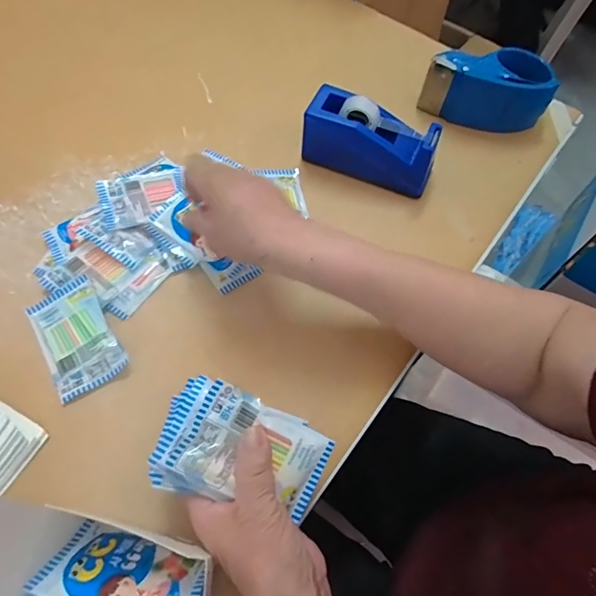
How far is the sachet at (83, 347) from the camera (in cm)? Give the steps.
Opposite edges: (52, 293), (99, 386)
Physical size ~ 9.6 cm
Size in pixels = sqrt((99 - 52)**2 + (386 - 293)**2) = 104 px
Focal length ~ 430 px
Depth = focal length * physical size / size in pixels = 430 * 9.6 / 104 = 39.7 cm
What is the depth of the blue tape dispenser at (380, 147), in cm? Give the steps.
Opposite edges: (303, 116), (434, 161)
Physical size ~ 15.6 cm
Size in pixels = sqrt((434 - 303)**2 + (161 - 116)**2) = 139 px
Depth = focal length * physical size / size in pixels = 430 * 15.6 / 139 = 48.3 cm
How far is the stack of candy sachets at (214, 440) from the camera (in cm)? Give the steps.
Opposite edges: (162, 427), (316, 489)
Physical size ~ 11.7 cm
Size in pixels = sqrt((316 - 162)**2 + (489 - 427)**2) = 166 px
Depth = focal length * physical size / size in pixels = 430 * 11.7 / 166 = 30.3 cm
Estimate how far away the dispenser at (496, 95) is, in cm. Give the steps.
Opposite edges: (422, 88), (558, 88)
Physical size ~ 17.6 cm
Size in pixels = 558 - 422 = 136 px
Depth = focal length * physical size / size in pixels = 430 * 17.6 / 136 = 55.6 cm
